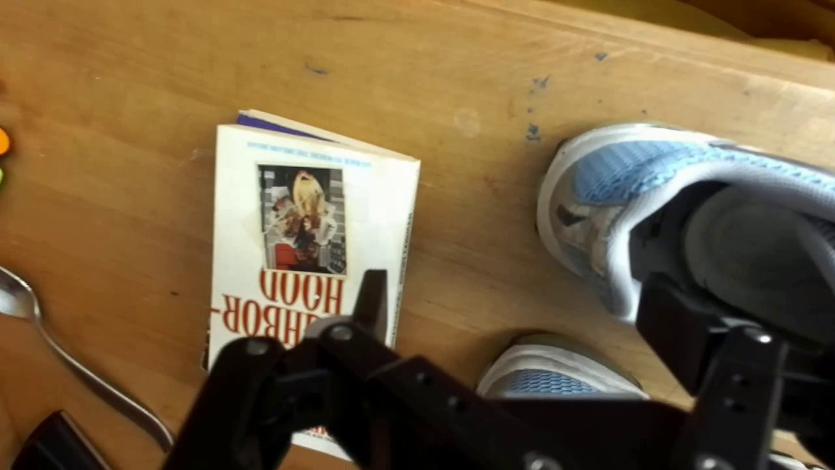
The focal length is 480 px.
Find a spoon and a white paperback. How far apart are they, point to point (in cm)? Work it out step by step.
Spoon: pixel (18, 299), depth ≈ 35.8 cm
White paperback: pixel (314, 190), depth ≈ 24.6 cm
Offset across the image ≈ 25.6 cm
Depth offset = 35.8 − 24.6 = 11.2 cm
Distance = √(offset across the image² + depth offset²) = √(25.6² + 11.2²) = 27.9 cm
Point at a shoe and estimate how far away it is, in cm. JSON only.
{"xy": [706, 213], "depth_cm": 22.8}
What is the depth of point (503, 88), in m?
0.26
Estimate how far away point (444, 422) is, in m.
0.08
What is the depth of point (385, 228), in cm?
24.4
